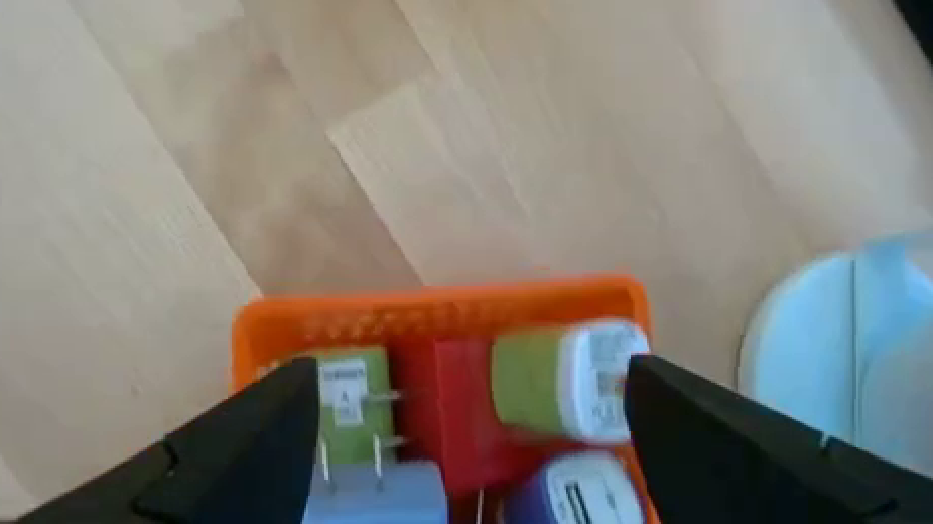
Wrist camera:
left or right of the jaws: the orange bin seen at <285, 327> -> left
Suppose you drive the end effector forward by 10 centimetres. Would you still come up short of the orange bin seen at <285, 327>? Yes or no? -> No.
